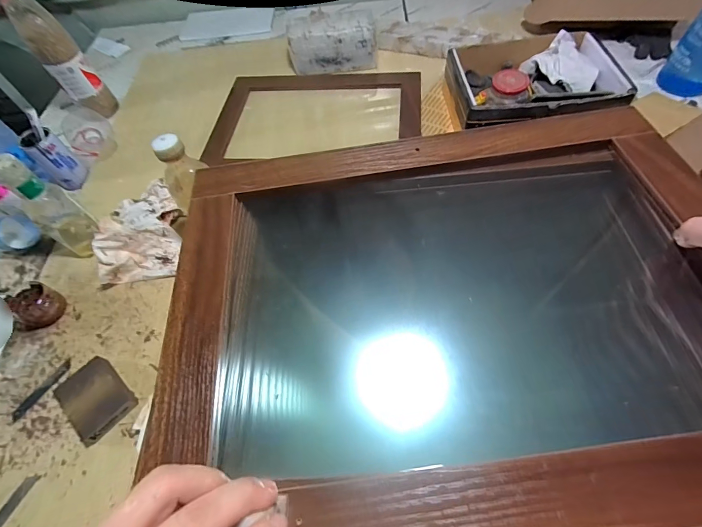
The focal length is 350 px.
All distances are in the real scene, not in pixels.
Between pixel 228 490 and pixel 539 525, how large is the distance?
0.550ft

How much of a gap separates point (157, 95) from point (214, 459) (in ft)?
3.264

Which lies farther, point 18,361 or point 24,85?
point 24,85

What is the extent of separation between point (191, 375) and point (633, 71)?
116.6 centimetres

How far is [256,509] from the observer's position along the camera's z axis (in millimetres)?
176

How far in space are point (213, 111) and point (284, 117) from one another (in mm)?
188

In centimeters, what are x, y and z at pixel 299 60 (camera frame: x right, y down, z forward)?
(-12.9, -51.0, 88.7)

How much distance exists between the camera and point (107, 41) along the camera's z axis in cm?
113.1

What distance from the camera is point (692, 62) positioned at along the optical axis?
75.5 cm

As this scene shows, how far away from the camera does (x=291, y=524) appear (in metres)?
0.202

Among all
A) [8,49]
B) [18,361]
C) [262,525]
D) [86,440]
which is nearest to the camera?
[262,525]

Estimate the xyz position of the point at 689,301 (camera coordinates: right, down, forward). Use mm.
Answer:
(275, 31, 286)

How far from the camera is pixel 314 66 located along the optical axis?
89.7 centimetres

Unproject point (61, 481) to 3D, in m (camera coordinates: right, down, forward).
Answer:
(-0.375, 0.282, 0.456)

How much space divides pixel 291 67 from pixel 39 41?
54.4 cm

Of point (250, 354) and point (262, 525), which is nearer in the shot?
point (262, 525)

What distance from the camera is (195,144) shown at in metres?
0.798

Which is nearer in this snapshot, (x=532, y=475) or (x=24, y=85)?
(x=532, y=475)

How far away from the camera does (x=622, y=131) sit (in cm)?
35.7

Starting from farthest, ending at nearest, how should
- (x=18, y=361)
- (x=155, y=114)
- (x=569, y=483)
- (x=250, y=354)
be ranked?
(x=155, y=114)
(x=18, y=361)
(x=250, y=354)
(x=569, y=483)

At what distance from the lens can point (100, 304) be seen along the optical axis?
2.016ft

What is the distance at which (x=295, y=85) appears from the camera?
3.041 ft

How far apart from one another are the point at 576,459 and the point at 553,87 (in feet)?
2.576
